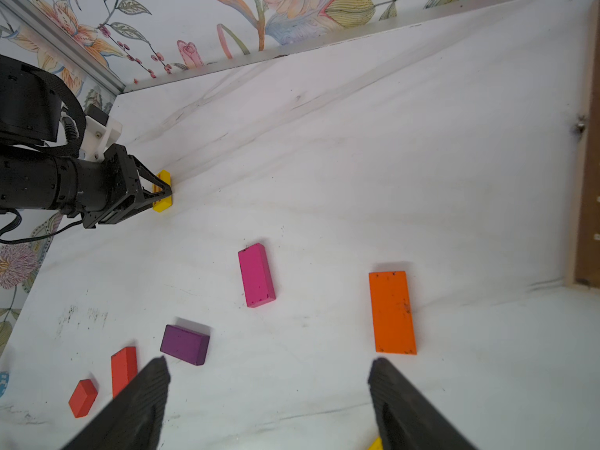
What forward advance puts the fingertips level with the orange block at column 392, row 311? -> About 10.2 centimeters
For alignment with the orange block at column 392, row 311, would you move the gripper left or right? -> Right
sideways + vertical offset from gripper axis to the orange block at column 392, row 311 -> Right by 10.2 centimeters, then down by 6.7 centimeters
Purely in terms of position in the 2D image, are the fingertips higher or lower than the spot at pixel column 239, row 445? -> Higher
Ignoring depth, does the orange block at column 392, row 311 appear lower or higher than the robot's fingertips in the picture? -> Higher
